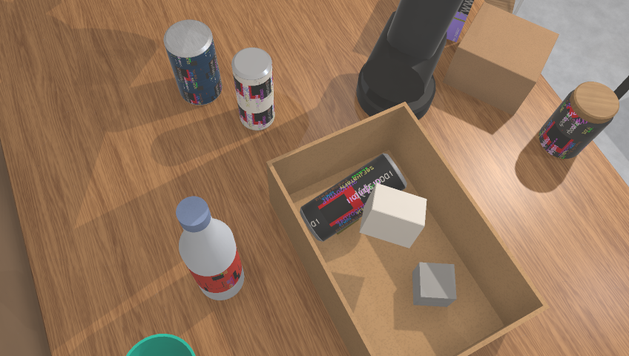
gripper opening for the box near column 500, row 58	12 centimeters
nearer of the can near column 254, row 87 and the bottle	the bottle
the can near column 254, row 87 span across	5 centimeters
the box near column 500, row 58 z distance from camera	77 centimeters
